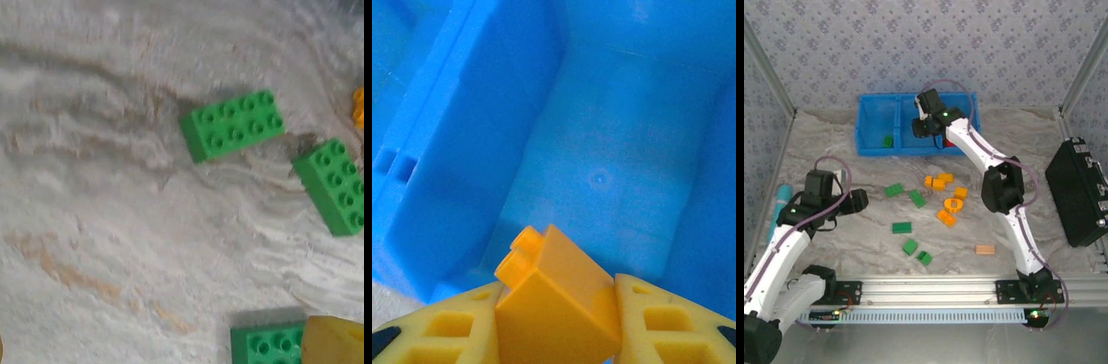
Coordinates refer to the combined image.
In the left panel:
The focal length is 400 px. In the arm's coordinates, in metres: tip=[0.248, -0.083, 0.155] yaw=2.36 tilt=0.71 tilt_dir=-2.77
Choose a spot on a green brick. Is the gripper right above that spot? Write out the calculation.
Green brick: pixel (269, 354)
Spot straight below the gripper: (67, 298)
Gap right in the picture ≈ 0.118 m
Gap up in the picture ≈ -0.034 m
Picture right, in the arm's axes = (cos(yaw), sin(yaw)) = (cos(2.36), sin(2.36)) = (-0.710, 0.704)
Picture up, in the arm's axes = (-sin(yaw), cos(yaw)) = (-0.704, -0.710)
Move = gap right × picture right + gap up × picture up = 0.118 × (-0.710, 0.704) + (-0.034) × (-0.704, -0.710) = (-0.060, 0.107) m
Goal = tip + move = (0.248, -0.083) + (-0.060, 0.107) = (0.188, 0.024) m
Distance to move = √((-0.060)² + 0.107²) = 0.123 m
Lined up (within 0.02 m)? 0.123 ≥ 0.02, so no
